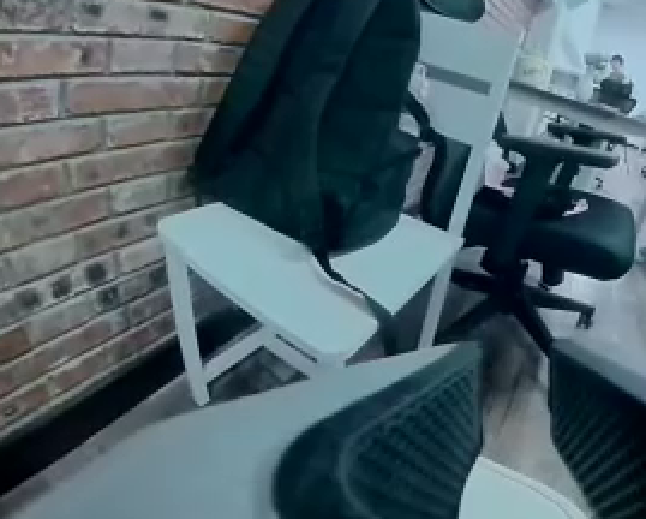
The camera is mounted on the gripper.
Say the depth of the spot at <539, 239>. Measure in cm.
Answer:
66.6cm.
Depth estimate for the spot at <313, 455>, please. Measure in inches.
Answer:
2.9in.
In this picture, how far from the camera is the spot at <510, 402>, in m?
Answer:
0.846m.
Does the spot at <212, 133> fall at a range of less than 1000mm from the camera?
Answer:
Yes.
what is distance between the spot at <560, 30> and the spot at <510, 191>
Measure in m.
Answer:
2.306m.
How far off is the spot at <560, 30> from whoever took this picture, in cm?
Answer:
199.1cm.
